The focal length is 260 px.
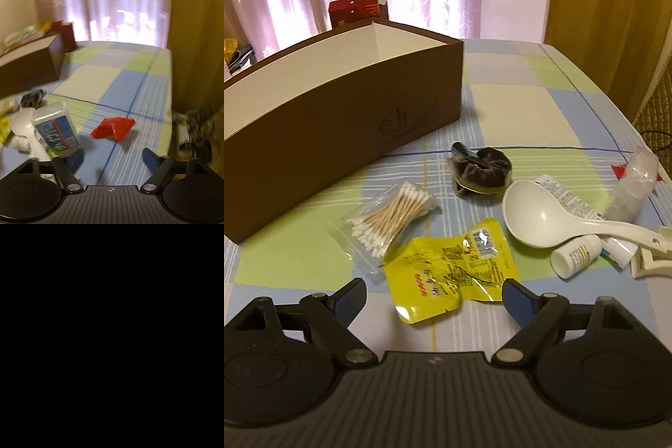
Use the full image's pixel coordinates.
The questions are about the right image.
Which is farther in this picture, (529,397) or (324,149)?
(324,149)

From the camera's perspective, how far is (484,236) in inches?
8.70

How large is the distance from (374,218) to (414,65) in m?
0.161

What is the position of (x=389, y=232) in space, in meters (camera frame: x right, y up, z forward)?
(-0.051, -0.007, 0.218)

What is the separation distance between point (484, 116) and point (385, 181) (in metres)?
0.177

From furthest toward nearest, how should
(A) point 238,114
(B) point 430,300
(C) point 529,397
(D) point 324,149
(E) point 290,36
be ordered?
(E) point 290,36
(A) point 238,114
(D) point 324,149
(B) point 430,300
(C) point 529,397

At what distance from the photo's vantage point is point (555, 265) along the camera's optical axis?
21.3 cm

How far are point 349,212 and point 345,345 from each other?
18.9 centimetres

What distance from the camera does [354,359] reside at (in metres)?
0.057

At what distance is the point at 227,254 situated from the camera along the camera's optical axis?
21.7 cm

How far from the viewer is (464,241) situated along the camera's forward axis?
22.4 cm

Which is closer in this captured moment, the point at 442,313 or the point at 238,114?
the point at 442,313

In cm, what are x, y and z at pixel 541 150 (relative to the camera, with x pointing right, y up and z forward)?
(12.2, 9.5, 30.9)

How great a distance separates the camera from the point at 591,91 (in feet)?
1.374

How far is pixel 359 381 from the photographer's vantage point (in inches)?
1.94

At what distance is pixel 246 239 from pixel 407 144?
23.2 cm

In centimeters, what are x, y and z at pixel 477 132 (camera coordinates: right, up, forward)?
(4.0, 12.0, 32.3)

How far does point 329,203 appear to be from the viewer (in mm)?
258

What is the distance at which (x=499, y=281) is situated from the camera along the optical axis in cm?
20.1

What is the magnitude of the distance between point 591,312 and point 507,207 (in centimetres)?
15.1

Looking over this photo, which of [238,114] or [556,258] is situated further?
[238,114]

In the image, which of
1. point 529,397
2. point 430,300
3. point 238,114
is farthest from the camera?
point 238,114

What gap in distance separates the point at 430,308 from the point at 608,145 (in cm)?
34.9
